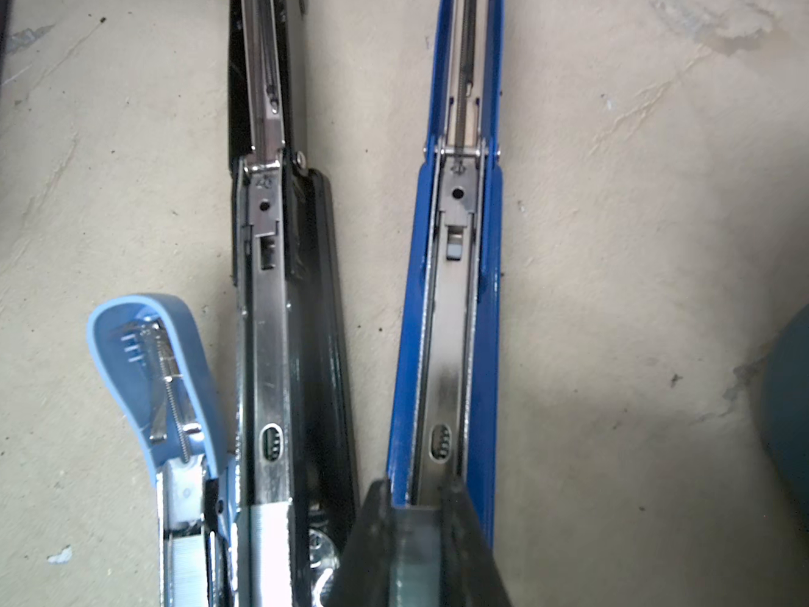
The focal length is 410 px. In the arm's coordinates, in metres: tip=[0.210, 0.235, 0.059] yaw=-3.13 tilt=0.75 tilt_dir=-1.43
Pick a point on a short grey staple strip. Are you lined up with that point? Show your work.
Short grey staple strip: at (414, 576)
Going straight down, the gripper lands at: (411, 509)
Gap right in the picture: about 0.002 m
Gap up in the picture: about -0.008 m
Picture right, in the arm's axes = (cos(yaw), sin(yaw)) = (cos(-3.13), sin(-3.13)) = (-1.000, -0.012)
Picture up, in the arm's axes = (-sin(yaw), cos(yaw)) = (0.012, -1.000)
Move = gap right * picture right + gap up * picture up = 0.002 * (-1.000, -0.012) + (-0.008) * (0.012, -1.000) = (-0.002, 0.008) m
Target = tip + move = (0.210, 0.235) + (-0.002, 0.008) = (0.208, 0.243) m
Distance to move = sqrt((-0.002)^2 + 0.008^2) = 0.008 m
Lined up (within 0.02 m)? 0.008 < 0.02, so yes
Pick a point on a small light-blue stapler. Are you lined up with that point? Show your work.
Small light-blue stapler: at (154, 357)
Going straight down, the gripper lands at: (411, 509)
Gap right in the picture: about -0.087 m
Gap up in the picture: about 0.036 m
Picture right, in the arm's axes = (cos(yaw), sin(yaw)) = (cos(-3.13), sin(-3.13)) = (-1.000, -0.012)
Picture up, in the arm's axes = (-sin(yaw), cos(yaw)) = (0.012, -1.000)
Move = gap right * picture right + gap up * picture up = -0.087 * (-1.000, -0.012) + 0.036 * (0.012, -1.000) = (0.087, -0.035) m
Target = tip + move = (0.210, 0.235) + (0.087, -0.035) = (0.297, 0.200) m
Distance to move = sqrt(0.087^2 + (-0.035)^2) = 0.094 m
Lined up (within 0.02 m)? 0.094 >= 0.02, so no
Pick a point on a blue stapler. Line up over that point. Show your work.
Blue stapler: at (489, 293)
Going straight down, the gripper lands at: (411, 509)
Gap right in the picture: about 0.022 m
Gap up in the picture: about 0.053 m
Picture right, in the arm's axes = (cos(yaw), sin(yaw)) = (cos(-3.13), sin(-3.13)) = (-1.000, -0.012)
Picture up, in the arm's axes = (-sin(yaw), cos(yaw)) = (0.012, -1.000)
Move = gap right * picture right + gap up * picture up = 0.022 * (-1.000, -0.012) + 0.053 * (0.012, -1.000) = (-0.021, -0.053) m
Target = tip + move = (0.210, 0.235) + (-0.021, -0.053) = (0.189, 0.182) m
Distance to move = sqrt((-0.021)^2 + (-0.053)^2) = 0.057 m
Already lined up (within 0.02 m)? 0.057 >= 0.02, so no
